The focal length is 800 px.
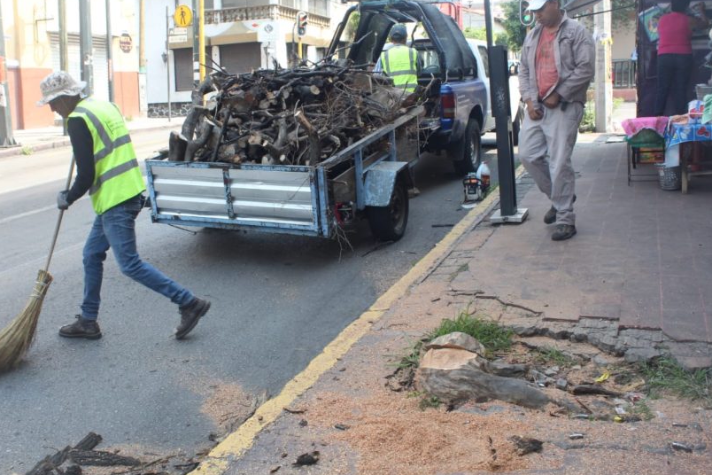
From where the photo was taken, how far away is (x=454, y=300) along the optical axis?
5363 millimetres

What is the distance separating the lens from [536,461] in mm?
3325

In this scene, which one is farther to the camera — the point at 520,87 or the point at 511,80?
the point at 511,80

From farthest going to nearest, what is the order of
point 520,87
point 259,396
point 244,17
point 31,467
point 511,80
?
point 244,17
point 511,80
point 520,87
point 259,396
point 31,467

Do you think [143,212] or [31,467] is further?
[143,212]

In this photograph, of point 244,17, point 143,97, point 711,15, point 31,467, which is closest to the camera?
point 31,467

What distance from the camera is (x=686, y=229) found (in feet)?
22.2

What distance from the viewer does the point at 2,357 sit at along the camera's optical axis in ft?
15.2

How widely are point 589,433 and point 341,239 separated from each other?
169 inches

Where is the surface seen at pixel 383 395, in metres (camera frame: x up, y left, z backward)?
(-0.80, -0.14, -4.06)

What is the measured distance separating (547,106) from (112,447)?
15.2ft

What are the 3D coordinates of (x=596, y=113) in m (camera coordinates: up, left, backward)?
(2.51, -4.88, -16.37)

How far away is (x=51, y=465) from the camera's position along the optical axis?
3.62m

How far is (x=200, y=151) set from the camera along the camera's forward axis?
724 centimetres

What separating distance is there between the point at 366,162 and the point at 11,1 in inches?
825

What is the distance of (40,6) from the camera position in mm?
25004

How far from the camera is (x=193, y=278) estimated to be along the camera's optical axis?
6635 millimetres

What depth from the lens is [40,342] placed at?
5.26m

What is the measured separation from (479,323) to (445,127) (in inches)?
227

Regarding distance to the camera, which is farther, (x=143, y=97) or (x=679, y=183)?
(x=143, y=97)

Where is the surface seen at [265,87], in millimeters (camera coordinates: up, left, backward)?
(1473, 891, -7762)

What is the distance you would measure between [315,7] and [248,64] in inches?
253

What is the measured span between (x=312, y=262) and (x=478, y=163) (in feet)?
16.3
